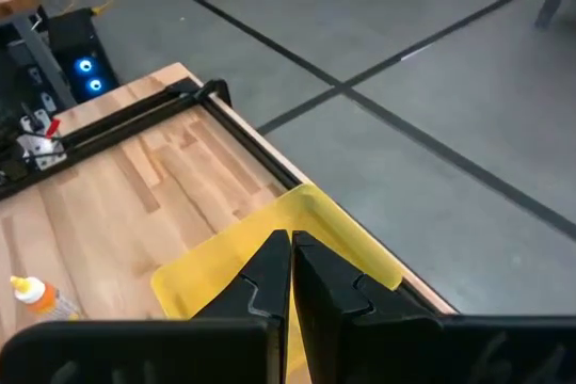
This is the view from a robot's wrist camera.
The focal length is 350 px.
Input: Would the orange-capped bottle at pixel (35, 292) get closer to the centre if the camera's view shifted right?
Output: no
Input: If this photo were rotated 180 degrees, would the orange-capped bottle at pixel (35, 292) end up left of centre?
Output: no
